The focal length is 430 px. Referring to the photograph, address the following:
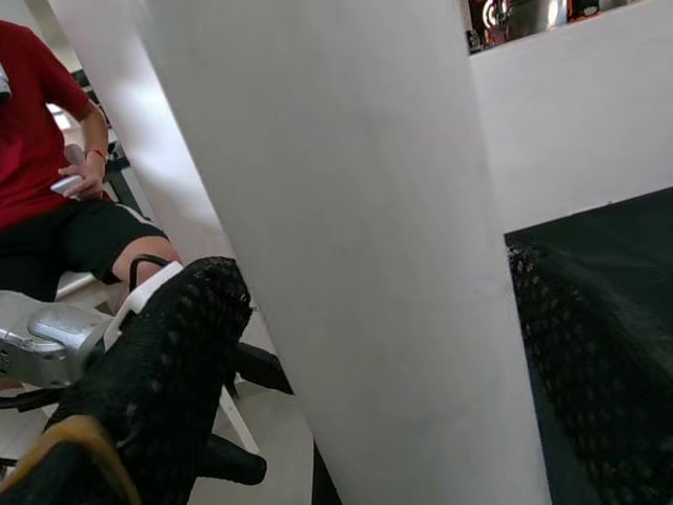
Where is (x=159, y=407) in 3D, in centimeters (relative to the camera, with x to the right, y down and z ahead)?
(-2.6, 2.3, 6.0)

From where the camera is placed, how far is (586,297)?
0.223ft

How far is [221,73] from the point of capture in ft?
0.138

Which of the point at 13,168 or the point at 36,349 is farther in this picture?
the point at 13,168

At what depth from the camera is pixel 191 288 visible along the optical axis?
7.1 centimetres

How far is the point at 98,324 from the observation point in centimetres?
30.2

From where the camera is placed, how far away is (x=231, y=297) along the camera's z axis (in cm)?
9.1

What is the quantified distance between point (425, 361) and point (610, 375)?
30mm

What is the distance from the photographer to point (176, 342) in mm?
66

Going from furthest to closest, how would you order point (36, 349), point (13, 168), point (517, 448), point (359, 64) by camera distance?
1. point (13, 168)
2. point (36, 349)
3. point (517, 448)
4. point (359, 64)

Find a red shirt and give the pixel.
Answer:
(42, 158)

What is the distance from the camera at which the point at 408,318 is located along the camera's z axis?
0.169ft

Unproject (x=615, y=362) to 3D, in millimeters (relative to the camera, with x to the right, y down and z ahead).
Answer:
(40, 17, 62)

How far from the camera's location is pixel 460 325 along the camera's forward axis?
54 mm

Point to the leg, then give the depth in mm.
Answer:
(348, 263), 49 mm

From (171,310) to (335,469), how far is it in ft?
0.120

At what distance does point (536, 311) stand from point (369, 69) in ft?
0.200
